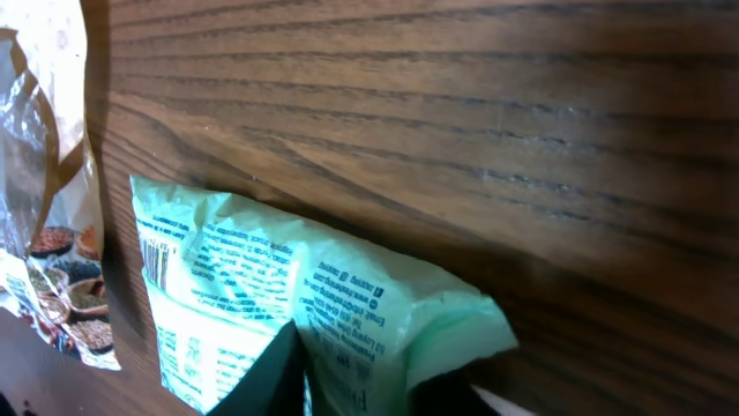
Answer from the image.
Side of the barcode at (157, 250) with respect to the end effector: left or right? left
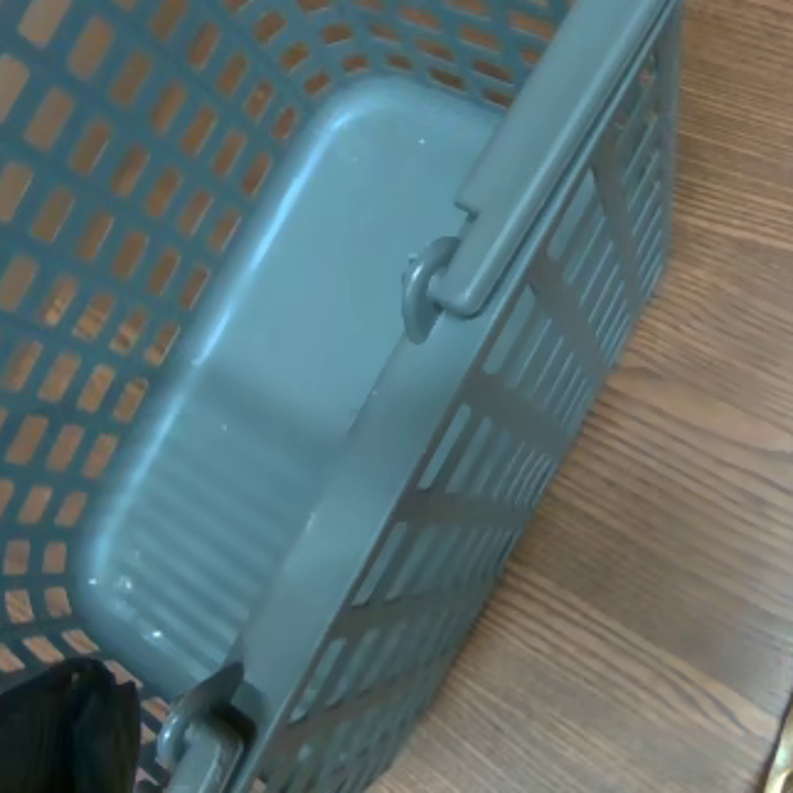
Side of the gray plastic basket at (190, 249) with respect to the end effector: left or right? left
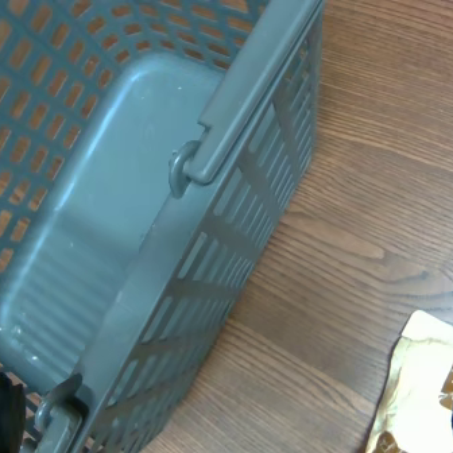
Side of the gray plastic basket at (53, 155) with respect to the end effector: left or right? left
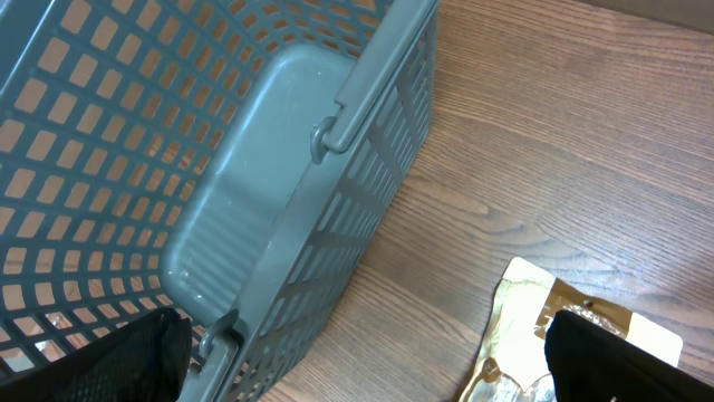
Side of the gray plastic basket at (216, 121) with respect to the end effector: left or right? left
